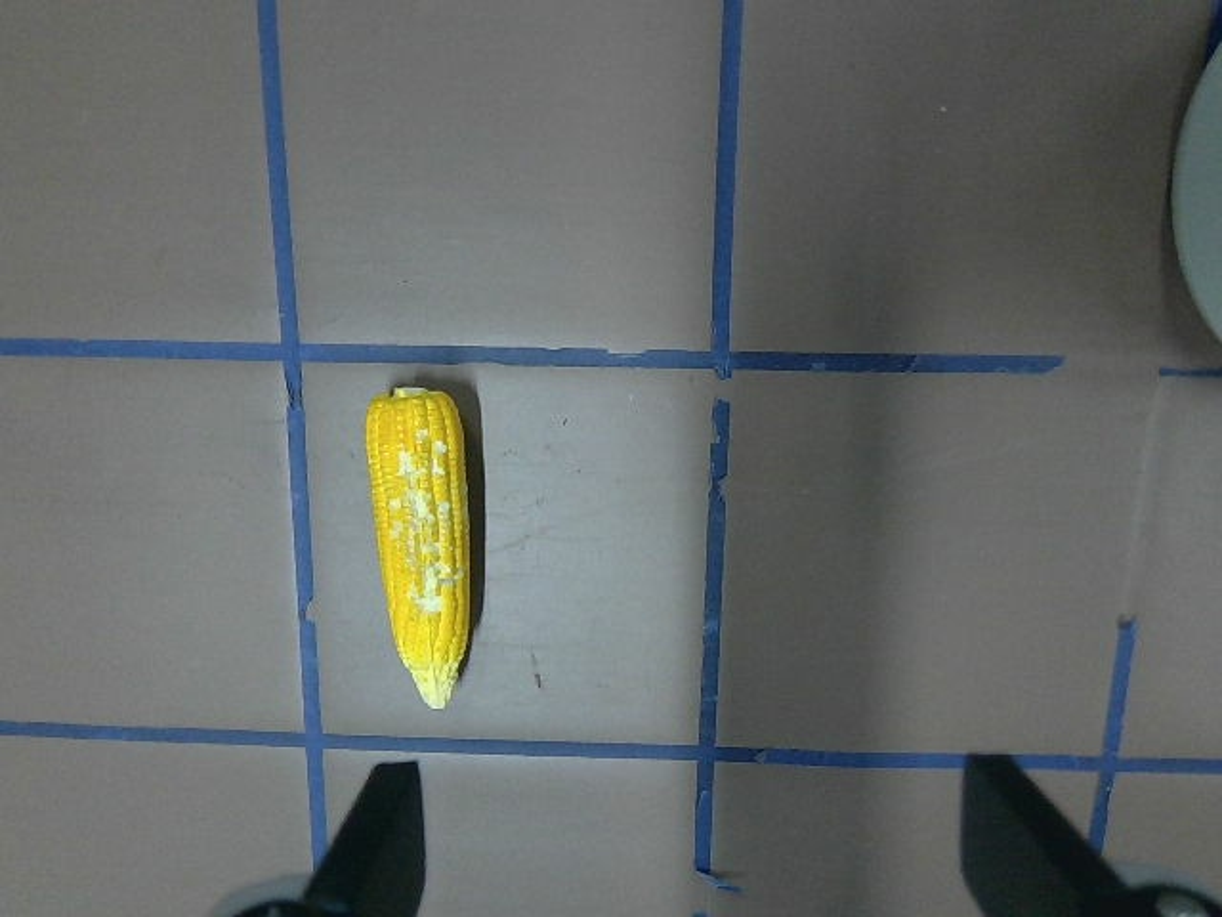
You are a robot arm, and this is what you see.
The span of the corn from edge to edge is five centimetres.
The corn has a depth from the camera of forty-five centimetres.
